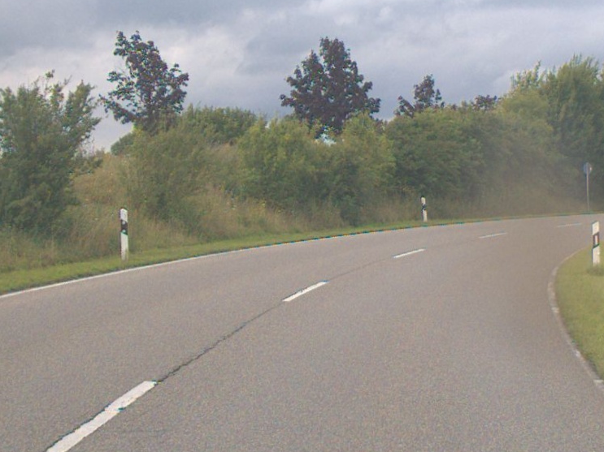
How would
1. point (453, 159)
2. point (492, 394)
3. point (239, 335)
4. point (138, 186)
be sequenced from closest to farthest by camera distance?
point (492, 394) < point (239, 335) < point (138, 186) < point (453, 159)

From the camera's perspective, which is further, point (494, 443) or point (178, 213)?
point (178, 213)

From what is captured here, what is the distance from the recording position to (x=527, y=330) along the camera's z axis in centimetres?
1495

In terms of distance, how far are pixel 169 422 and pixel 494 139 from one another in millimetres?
58461

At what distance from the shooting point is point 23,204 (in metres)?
28.7

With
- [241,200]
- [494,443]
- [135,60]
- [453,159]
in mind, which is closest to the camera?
[494,443]

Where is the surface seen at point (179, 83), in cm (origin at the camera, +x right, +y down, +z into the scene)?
(-467, -519, 5036)

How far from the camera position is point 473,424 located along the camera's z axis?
8739 millimetres

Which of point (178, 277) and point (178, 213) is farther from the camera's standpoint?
point (178, 213)

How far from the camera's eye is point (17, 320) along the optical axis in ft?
49.6

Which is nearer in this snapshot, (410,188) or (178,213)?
(178,213)

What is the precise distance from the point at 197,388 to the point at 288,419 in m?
1.54

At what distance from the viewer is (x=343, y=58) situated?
69.4m

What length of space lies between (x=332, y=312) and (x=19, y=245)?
39.6 ft

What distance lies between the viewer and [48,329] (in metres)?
14.2

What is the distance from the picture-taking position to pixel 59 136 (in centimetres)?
2877

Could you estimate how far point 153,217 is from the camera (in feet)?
120

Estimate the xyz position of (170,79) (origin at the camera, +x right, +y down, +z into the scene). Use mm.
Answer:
(-4939, -5301, 49776)

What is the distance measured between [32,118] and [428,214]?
81.0ft

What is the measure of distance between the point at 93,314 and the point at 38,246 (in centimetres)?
1208

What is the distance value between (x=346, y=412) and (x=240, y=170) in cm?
3587

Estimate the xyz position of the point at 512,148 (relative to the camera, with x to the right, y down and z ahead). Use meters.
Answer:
(11.02, -3.90, 68.23)

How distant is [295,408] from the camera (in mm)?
9461
